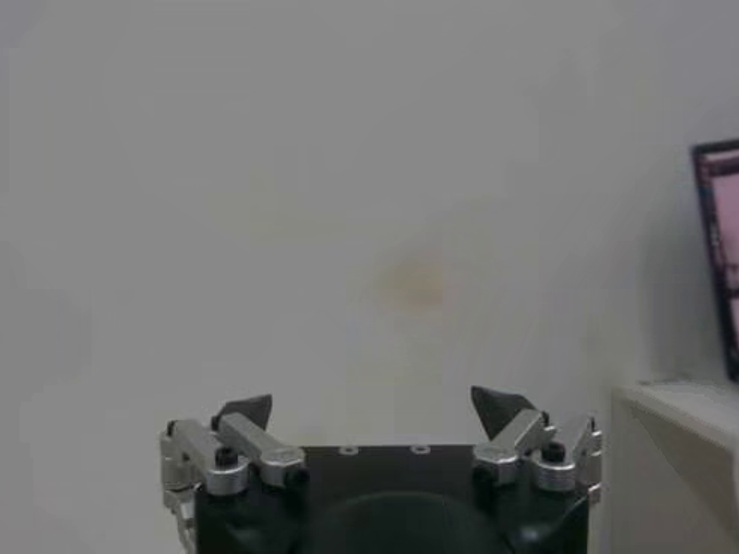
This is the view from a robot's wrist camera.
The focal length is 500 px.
The 3D distance between the surface at (529, 366) and the surface at (541, 161) comes to 25 cm.
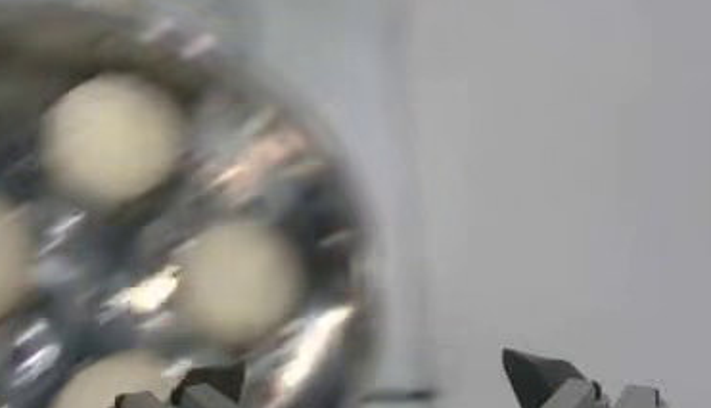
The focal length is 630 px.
The 3D distance between the surface at (595, 73) and the surface at (100, 303) comes to 39 cm.
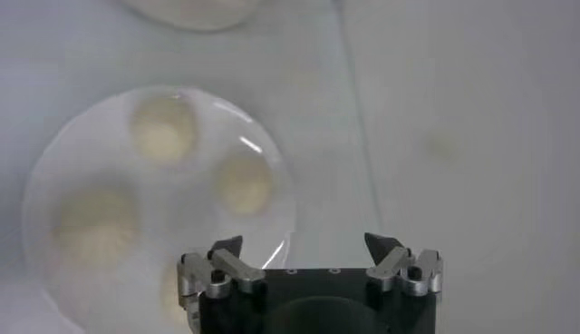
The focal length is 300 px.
The 3D distance between the plate near (264, 145) and the surface at (211, 218) comes to 13 cm.
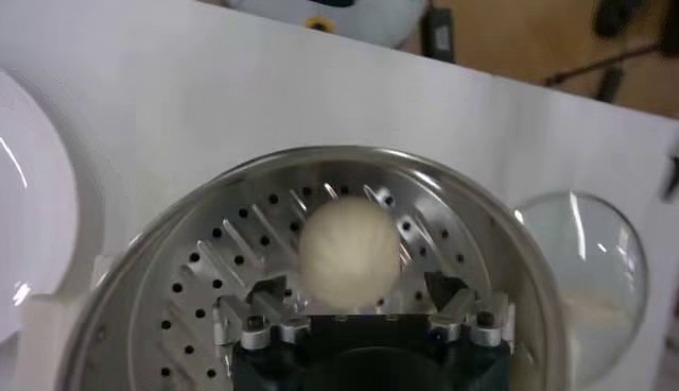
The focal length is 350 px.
The 3D distance between the tray near (213, 266) and the surface at (402, 114) comes to 28 cm.
